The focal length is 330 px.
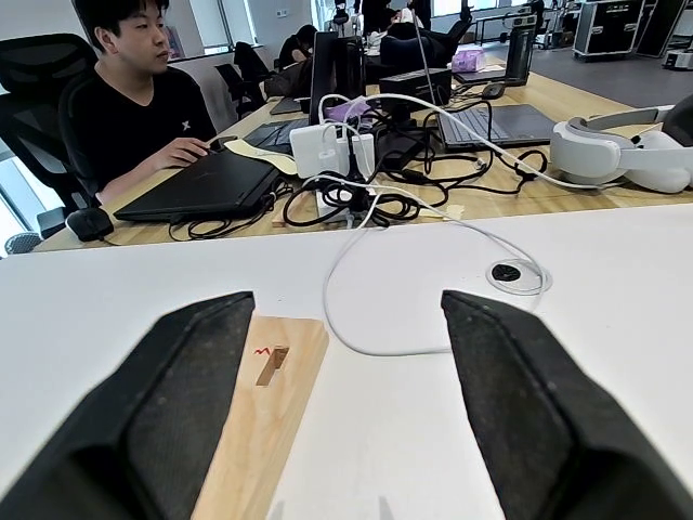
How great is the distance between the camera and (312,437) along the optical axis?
0.733ft

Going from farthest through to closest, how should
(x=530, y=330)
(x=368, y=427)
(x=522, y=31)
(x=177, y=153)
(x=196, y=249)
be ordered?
(x=522, y=31) → (x=177, y=153) → (x=196, y=249) → (x=368, y=427) → (x=530, y=330)

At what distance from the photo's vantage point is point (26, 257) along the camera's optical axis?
530 millimetres

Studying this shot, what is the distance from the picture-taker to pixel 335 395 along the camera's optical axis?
0.817 feet

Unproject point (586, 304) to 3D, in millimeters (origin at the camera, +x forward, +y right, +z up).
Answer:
(292, 213, -21)

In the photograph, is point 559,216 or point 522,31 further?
point 522,31

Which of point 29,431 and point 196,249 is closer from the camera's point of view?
point 29,431

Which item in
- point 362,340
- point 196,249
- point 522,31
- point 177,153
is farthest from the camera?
point 522,31

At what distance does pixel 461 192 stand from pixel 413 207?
94 mm

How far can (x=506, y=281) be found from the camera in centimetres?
32.9

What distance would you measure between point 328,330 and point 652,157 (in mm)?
470

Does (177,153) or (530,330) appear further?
(177,153)

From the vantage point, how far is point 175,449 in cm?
6.3

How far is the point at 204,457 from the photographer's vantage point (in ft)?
0.242

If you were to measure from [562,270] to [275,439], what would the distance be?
31.1 cm

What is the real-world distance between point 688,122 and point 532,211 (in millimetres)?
315

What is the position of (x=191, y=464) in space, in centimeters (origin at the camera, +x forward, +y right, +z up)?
(6.8, -3.2, -3.8)

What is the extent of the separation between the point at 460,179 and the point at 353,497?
506 mm

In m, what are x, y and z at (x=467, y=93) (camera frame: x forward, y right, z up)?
(1.171, 0.433, 0.665)

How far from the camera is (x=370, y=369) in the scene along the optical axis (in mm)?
265

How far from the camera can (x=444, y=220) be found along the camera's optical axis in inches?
18.36

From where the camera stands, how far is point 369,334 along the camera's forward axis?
0.975 feet

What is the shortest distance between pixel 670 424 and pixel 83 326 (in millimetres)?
518
